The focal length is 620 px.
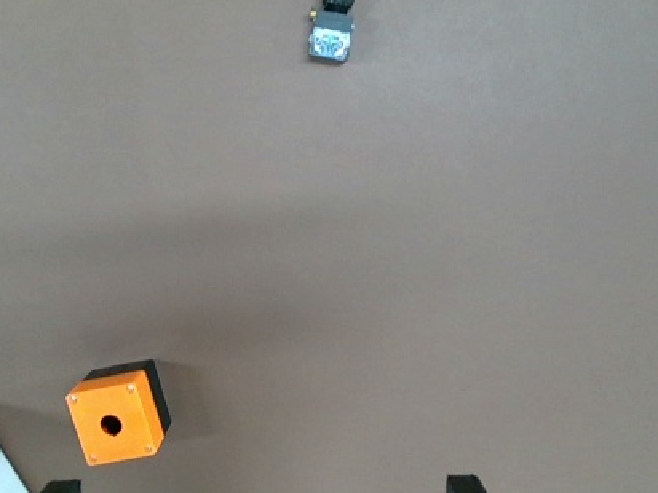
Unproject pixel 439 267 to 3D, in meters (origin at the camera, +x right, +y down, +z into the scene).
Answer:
(0.108, 0.021, 0.611)

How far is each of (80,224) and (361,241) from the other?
0.920 feet

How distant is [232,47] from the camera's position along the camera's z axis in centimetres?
57.4

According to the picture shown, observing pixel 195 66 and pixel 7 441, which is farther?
pixel 7 441

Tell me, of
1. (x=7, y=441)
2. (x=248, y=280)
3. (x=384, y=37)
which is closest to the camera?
(x=384, y=37)

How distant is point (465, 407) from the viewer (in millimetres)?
640

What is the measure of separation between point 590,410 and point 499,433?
3.74 inches

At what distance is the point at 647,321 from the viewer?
61.9cm

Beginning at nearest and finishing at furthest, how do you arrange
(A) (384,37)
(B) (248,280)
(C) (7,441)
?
1. (A) (384,37)
2. (B) (248,280)
3. (C) (7,441)

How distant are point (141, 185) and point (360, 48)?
0.807 ft

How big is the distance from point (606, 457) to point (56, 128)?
0.650 meters

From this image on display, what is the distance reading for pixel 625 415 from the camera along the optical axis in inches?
25.16

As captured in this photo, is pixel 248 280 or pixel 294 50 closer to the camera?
pixel 294 50

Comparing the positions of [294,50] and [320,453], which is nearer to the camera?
[294,50]

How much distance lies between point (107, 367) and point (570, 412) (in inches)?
19.04

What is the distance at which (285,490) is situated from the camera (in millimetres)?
663

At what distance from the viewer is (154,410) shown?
607 millimetres

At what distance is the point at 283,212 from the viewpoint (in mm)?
603

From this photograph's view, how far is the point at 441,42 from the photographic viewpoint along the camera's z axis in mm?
570

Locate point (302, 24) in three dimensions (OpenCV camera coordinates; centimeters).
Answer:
(-2.5, -20.3, 56.9)

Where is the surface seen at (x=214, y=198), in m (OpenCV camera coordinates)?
(-0.112, -0.046, 0.601)

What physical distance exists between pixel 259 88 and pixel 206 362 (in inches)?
11.08

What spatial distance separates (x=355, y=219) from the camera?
603 mm
